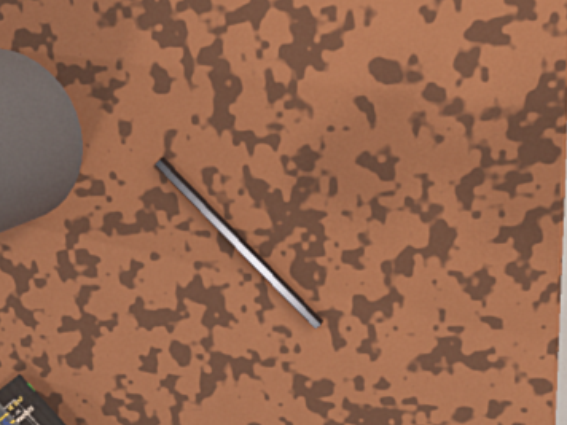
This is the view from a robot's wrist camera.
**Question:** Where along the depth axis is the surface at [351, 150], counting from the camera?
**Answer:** 21.7 centimetres

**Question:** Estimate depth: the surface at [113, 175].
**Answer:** 23.4 centimetres

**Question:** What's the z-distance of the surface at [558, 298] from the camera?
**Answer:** 21.6 centimetres

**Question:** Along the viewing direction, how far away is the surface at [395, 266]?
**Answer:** 22.3 centimetres

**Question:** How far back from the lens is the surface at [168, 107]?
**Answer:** 22.5 centimetres

